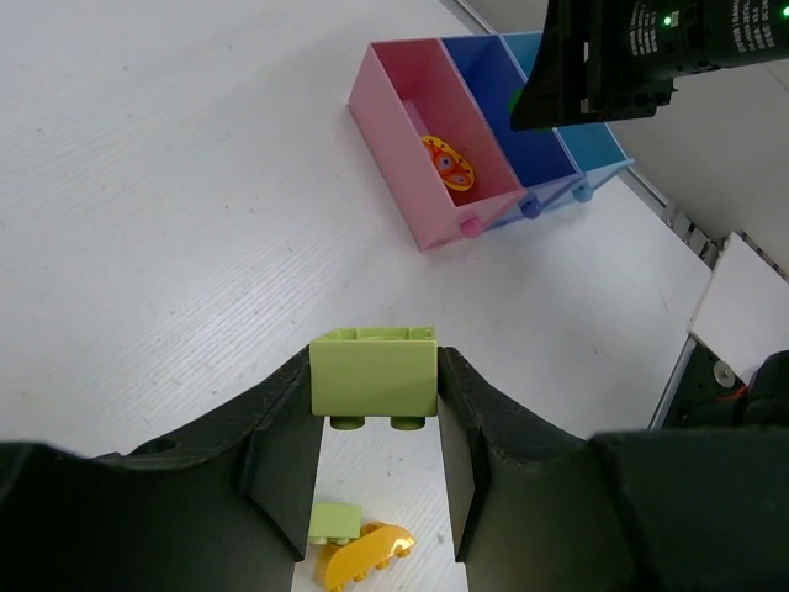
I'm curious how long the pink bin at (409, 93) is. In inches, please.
7.1
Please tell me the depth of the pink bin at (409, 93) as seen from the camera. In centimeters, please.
48.0
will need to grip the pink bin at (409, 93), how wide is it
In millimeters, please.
97
